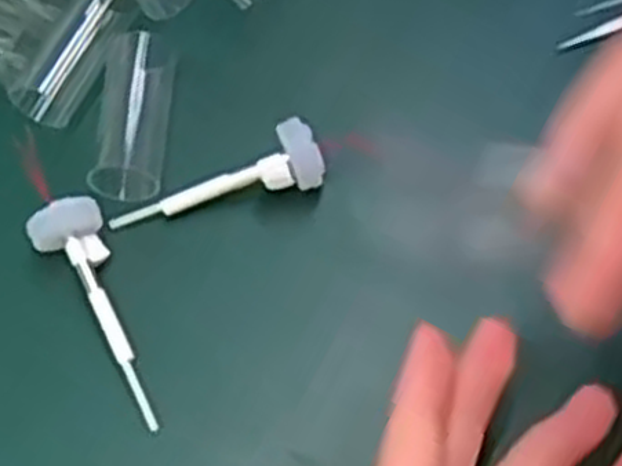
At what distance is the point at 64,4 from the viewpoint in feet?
1.088

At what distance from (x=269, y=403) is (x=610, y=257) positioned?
11.9cm

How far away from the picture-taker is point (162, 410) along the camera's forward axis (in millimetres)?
286

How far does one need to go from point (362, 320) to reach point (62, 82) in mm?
118

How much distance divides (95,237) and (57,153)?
0.116 ft

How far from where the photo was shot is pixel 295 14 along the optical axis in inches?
13.52

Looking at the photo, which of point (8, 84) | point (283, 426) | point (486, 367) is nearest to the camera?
point (486, 367)

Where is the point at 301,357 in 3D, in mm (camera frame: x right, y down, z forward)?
(-3, 34, 295)

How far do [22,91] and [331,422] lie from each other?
138mm

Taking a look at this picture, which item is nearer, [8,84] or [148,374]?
[148,374]

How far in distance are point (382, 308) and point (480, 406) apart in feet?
0.190

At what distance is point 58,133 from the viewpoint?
322 mm

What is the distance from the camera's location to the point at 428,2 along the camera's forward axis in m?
0.350

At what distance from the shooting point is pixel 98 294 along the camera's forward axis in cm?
29.4

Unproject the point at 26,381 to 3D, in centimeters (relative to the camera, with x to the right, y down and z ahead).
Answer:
(-7.8, 4.1, 29.0)

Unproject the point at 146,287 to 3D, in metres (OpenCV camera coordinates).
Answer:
(-0.046, 0.015, 0.300)

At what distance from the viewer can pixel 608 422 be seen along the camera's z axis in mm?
255

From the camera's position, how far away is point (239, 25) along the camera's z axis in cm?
33.9

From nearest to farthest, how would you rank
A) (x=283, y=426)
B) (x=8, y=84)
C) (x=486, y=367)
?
(x=486, y=367)
(x=283, y=426)
(x=8, y=84)

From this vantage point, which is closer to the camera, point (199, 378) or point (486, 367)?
point (486, 367)

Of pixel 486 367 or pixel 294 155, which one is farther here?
pixel 294 155

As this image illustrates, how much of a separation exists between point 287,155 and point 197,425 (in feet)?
0.260

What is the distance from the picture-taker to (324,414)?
0.289m
